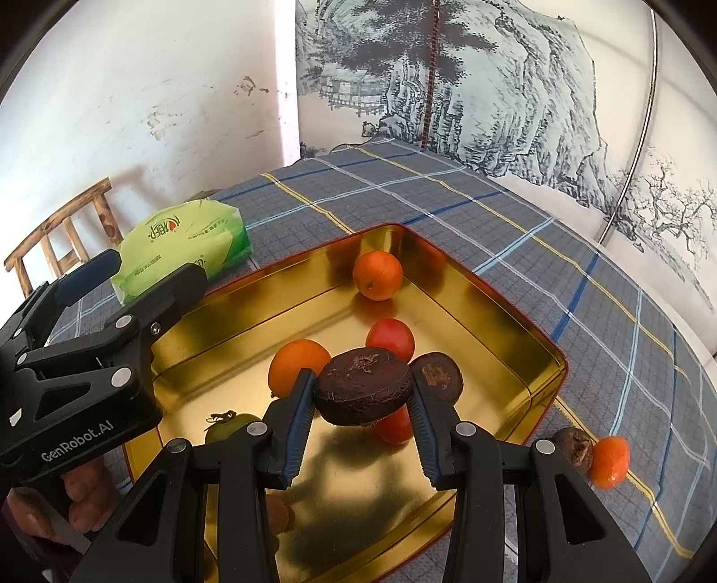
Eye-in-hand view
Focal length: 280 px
The dark brown fruit @ (363, 386) is how far from the camera, in millimetres? 99
Please report the distance between the lens and the spot at (192, 228). Report lengths in millimetres. 212
Say the depth of the spot at (520, 271). Report lengths in millimetres. 268
Estimate the distance between the camera and the gold tray @ (516, 328). Report lengths in millimetres. 163
